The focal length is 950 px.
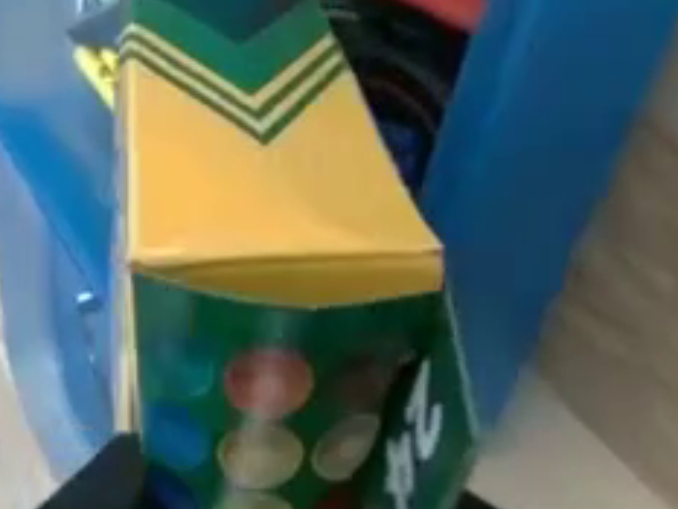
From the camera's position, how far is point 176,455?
0.272 feet

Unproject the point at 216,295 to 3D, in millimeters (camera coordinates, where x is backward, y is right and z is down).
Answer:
(-76, -10, 3)

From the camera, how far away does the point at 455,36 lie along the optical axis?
0.517 ft

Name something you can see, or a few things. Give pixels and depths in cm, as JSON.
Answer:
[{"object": "yellow-green crayon box", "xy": [274, 277], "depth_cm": 7.6}]

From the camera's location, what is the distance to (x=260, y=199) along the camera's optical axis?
83 millimetres

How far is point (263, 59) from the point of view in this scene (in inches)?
4.15

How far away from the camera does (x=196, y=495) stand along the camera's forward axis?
0.09 meters

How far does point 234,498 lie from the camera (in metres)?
0.08

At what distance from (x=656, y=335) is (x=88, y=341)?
0.24 m

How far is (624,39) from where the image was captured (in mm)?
127

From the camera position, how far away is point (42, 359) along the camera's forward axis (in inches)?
14.18

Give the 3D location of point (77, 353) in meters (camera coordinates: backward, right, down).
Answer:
(-0.351, -0.101, 0.038)

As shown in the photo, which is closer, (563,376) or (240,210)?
(240,210)

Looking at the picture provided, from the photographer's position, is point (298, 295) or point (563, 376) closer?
point (298, 295)

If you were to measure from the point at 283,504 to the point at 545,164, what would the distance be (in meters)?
0.06

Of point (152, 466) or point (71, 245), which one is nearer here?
point (152, 466)

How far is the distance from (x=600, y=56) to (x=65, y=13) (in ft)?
0.69

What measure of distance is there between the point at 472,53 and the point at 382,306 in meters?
0.05
